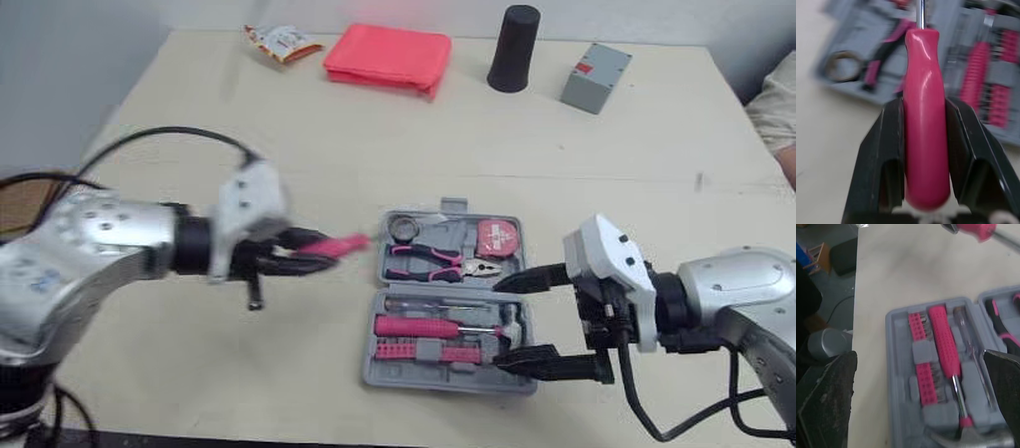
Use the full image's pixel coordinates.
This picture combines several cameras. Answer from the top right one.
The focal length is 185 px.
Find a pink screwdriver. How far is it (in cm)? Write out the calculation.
Position in the image: (925, 117)
Opposite edges: (903, 105), (945, 104)
Apparent span = sqrt((945 - 903)^2 + (105 - 104)^2) = 42 px
Real span: about 1.9 cm
Distance = focal length * real span / apparent span = 185 * 1.9 / 42 = 8.4 cm
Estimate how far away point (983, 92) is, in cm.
21.4
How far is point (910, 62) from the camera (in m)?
0.095
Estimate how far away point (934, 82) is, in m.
0.086
